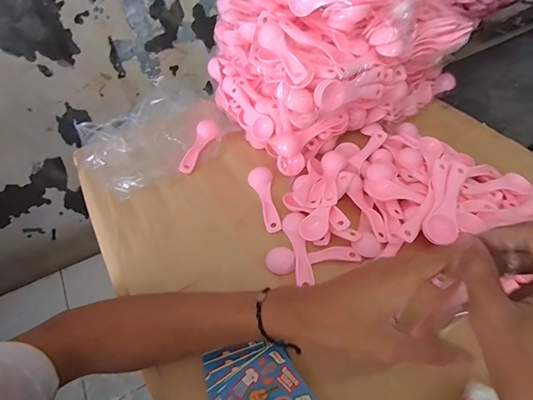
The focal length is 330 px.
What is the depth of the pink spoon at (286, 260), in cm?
38.8
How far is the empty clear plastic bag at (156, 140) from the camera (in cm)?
52.9
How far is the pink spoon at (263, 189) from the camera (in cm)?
45.1
